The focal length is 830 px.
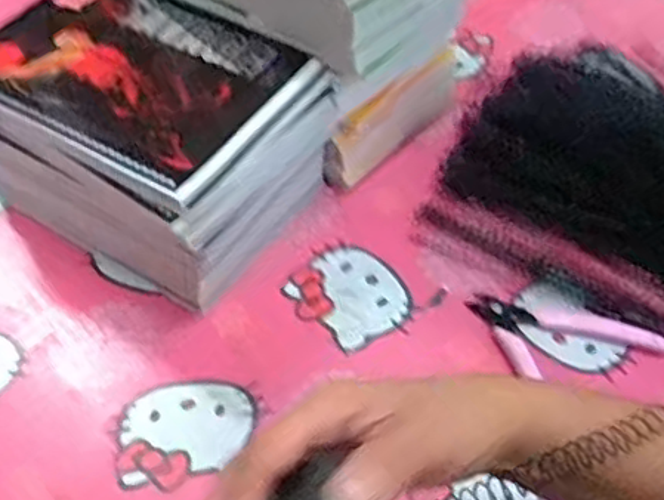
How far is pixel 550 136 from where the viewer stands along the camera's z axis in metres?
0.617

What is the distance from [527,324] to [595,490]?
21.8cm

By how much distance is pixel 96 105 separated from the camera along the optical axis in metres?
0.512

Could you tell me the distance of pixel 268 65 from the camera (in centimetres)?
54.4

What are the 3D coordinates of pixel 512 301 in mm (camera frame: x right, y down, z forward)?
(123, 35, 572)

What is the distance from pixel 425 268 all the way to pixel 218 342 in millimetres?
154

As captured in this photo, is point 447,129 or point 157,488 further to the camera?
point 447,129

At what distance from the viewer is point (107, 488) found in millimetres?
477

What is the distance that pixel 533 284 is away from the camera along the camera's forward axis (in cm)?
58.0

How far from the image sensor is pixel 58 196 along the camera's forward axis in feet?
1.846

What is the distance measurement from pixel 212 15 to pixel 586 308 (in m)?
0.322

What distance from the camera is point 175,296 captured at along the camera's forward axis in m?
0.563

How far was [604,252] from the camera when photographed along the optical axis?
1.973ft

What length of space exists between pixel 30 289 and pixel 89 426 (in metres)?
0.119

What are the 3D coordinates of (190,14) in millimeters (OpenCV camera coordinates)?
(-97, -160, 576)

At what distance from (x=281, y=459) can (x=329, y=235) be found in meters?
0.311

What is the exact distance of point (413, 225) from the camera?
608mm

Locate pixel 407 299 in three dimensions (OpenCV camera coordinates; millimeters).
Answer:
(51, 34, 573)

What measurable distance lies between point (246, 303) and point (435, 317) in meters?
0.128

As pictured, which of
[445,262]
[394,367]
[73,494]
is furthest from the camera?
[445,262]

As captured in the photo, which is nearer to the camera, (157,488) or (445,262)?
(157,488)

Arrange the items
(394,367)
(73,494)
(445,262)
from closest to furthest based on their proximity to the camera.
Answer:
(73,494), (394,367), (445,262)
